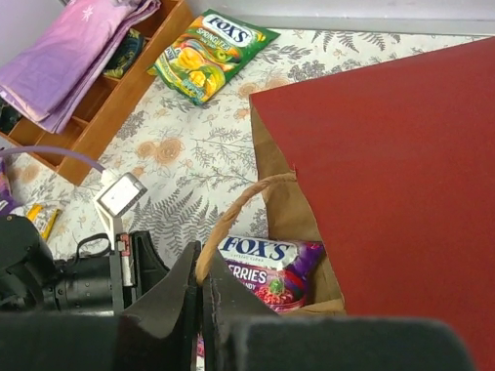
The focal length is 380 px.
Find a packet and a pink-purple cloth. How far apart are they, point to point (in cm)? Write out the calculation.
Packet: pixel (221, 43), depth: about 56.4 cm
Pink-purple cloth: pixel (47, 79), depth: about 61.0 cm
Offset across the image: about 27.9 cm
Depth offset = 61.0 - 56.4 = 4.6 cm
Distance = sqrt(offset across the image^2 + depth offset^2) = sqrt(27.9^2 + 4.6^2) = 28.3 cm
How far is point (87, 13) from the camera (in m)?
0.64
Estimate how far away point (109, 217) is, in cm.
36.4
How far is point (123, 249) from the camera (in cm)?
36.0
